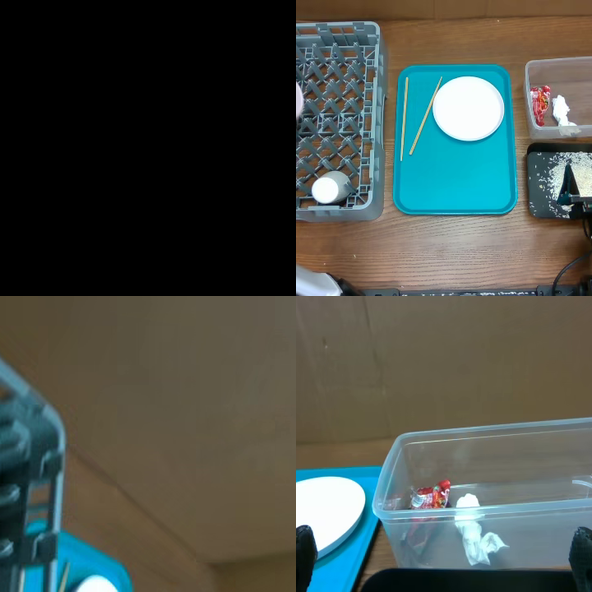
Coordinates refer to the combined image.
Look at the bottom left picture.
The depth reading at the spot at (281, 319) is 45.2 cm.
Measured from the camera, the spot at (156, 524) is 92.9 cm away.
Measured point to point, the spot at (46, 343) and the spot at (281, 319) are 26.2 cm apart.
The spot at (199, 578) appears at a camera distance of 113.2 cm.
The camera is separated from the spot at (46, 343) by 46.2 cm.
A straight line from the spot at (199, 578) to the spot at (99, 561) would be 58.9 cm long.
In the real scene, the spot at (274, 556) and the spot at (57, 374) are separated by 102.6 cm, point to point.
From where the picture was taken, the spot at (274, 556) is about 127.6 cm away.
